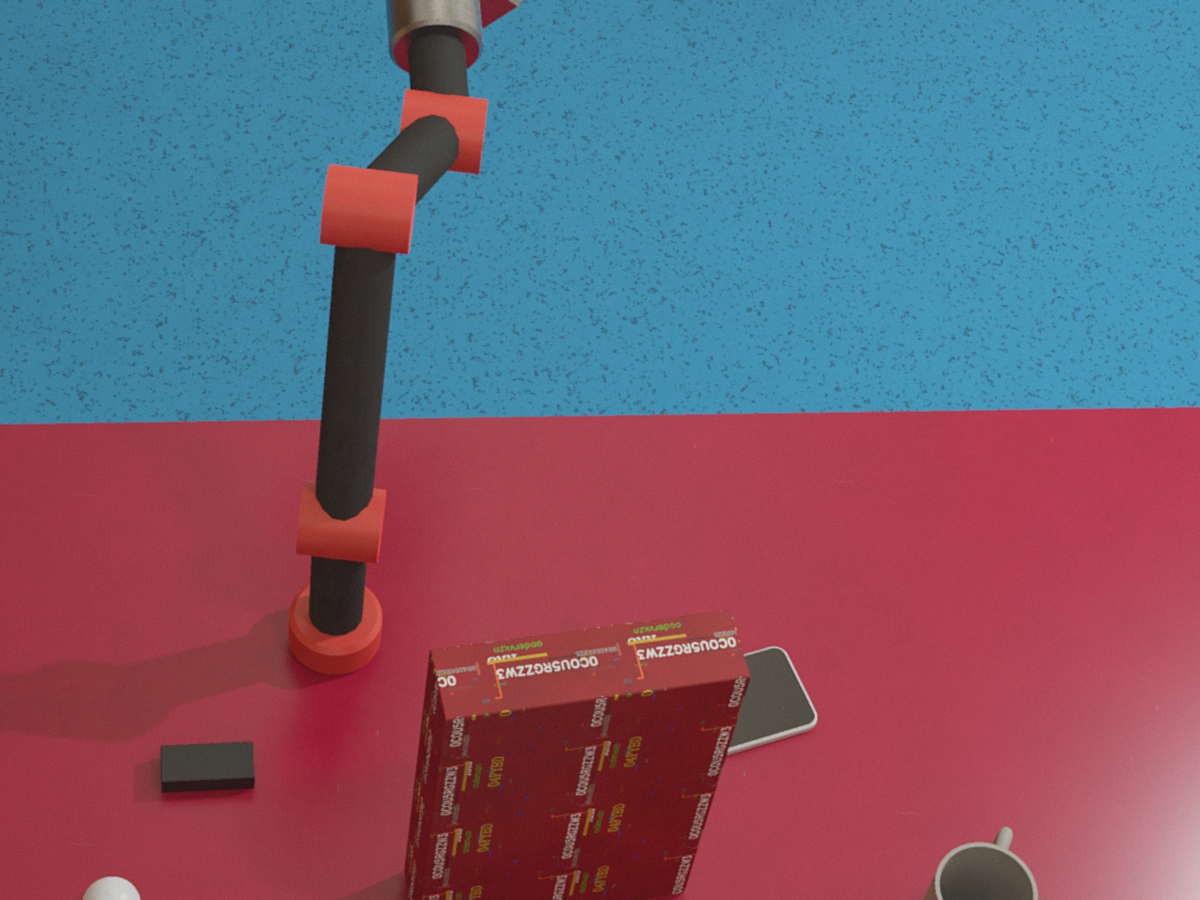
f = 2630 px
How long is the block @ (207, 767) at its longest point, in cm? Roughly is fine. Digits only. 6
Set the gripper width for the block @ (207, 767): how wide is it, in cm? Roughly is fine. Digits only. 3
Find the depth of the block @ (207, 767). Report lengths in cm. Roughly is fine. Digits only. 188
